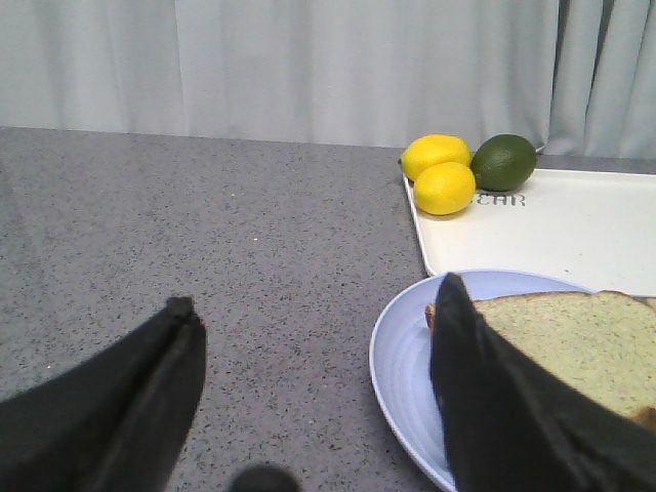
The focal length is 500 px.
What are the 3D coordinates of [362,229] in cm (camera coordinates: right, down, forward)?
(3.5, 0.4, 52.6)

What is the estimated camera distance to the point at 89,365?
79 millimetres

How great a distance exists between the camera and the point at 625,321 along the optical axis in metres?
0.309

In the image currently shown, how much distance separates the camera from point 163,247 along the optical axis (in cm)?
48.5

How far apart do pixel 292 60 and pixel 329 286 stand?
0.364 meters

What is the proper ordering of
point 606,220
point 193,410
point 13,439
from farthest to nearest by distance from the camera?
point 606,220 > point 193,410 > point 13,439

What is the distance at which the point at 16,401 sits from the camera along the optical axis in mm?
69

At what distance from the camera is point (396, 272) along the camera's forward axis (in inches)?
18.18

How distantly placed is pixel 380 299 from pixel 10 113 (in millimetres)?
623

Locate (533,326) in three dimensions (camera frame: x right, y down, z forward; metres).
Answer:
(0.133, 0.065, 0.329)

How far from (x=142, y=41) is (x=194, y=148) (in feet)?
0.490

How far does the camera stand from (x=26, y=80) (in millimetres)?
704

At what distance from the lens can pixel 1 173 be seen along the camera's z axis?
0.608m

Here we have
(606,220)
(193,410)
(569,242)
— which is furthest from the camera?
(606,220)

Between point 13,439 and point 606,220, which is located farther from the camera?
point 606,220

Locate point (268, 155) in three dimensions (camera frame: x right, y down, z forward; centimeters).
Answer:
(-8.3, -9.6, 69.0)

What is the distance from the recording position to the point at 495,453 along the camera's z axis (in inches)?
3.34

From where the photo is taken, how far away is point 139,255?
0.471 m

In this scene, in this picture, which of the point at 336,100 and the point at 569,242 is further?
the point at 336,100

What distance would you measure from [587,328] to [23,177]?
1.983 ft

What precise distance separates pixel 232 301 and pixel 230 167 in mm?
273

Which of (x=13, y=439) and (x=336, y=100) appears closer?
(x=13, y=439)
